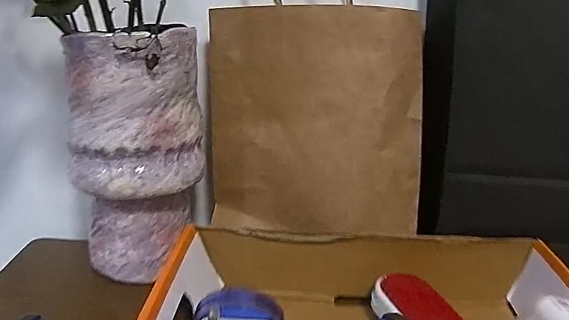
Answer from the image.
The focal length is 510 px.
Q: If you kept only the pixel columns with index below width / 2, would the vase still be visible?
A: Yes
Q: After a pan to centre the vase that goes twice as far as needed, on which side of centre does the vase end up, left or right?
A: Right
